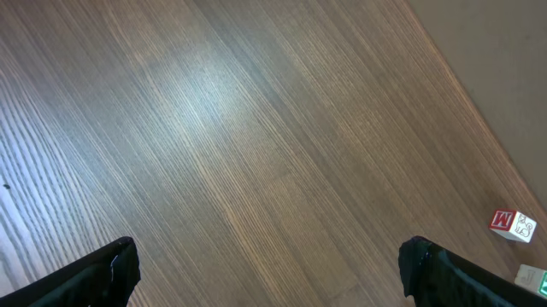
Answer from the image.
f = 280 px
distance, fingertips to the cube at pixel (x=511, y=224) - 40.1 centimeters
